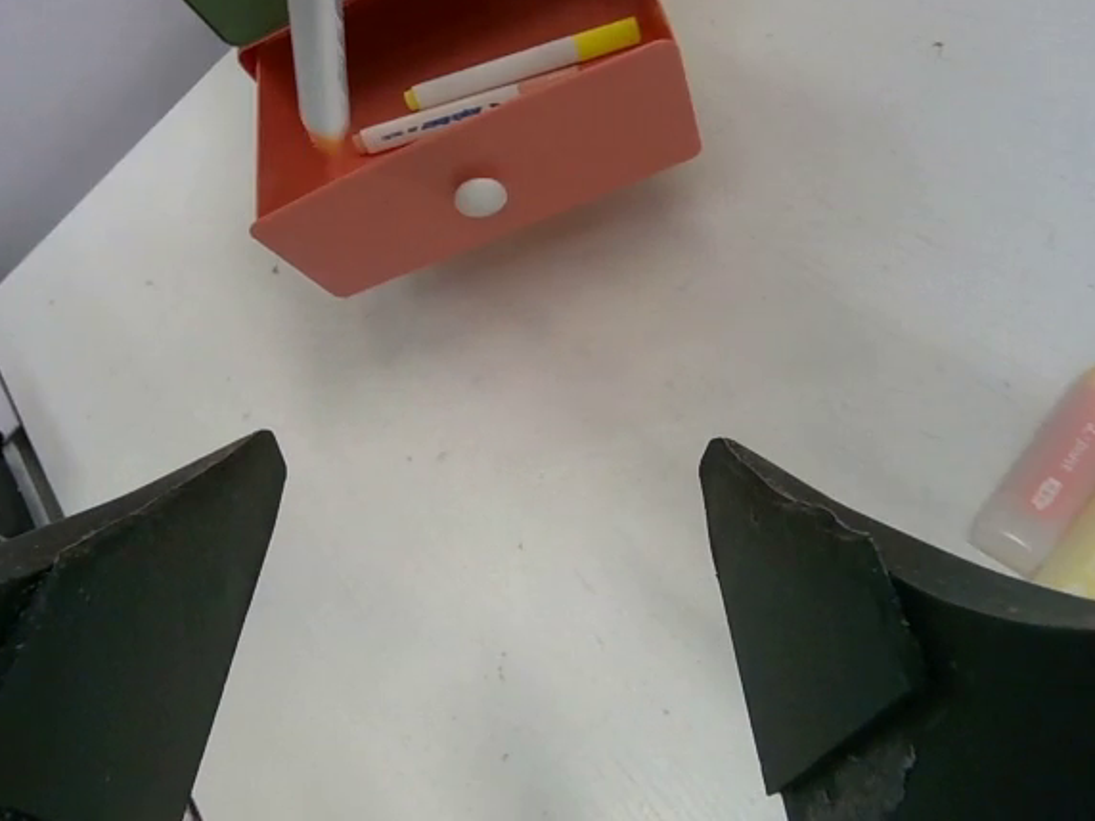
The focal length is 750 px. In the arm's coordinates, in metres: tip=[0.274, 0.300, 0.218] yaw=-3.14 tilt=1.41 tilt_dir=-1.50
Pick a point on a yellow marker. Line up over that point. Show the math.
Yellow marker: at (621, 35)
Spot straight below the gripper: (688, 631)
Offset right in the image ≈ 0.012 m (as if seen from straight overhead; perspective puts the point's pixel left of the landing spot)
Offset up in the image ≈ 0.247 m
Image right, in the arm's axes = (cos(yaw), sin(yaw)) = (cos(-3.14), sin(-3.14)) = (-1.000, -0.002)
Image up, in the arm's axes = (-sin(yaw), cos(yaw)) = (0.002, -1.000)
Move = offset right × image right + offset up × image up = 0.012 × (-1.000, -0.002) + 0.247 × (0.002, -1.000) = (-0.012, -0.247) m
New position = tip + move = (0.274, 0.300) + (-0.012, -0.247) = (0.262, 0.053) m
Length of the move = √((-0.012)² + (-0.247)²) = 0.247 m
Lined up to begin with (within 0.02 m)? 0.247 ≥ 0.02, so no
